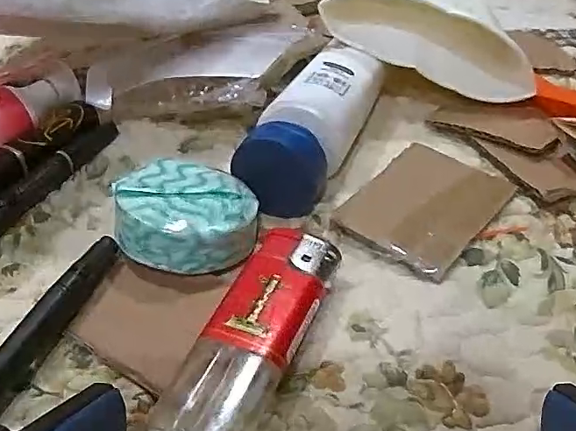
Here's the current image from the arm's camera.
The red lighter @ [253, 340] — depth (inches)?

6.5 inches

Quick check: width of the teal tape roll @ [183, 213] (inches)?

1.8 inches

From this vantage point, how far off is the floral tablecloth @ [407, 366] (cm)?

17.3 centimetres

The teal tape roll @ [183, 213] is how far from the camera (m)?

0.192 metres

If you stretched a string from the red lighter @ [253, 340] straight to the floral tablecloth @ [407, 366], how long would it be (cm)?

4.2 centimetres

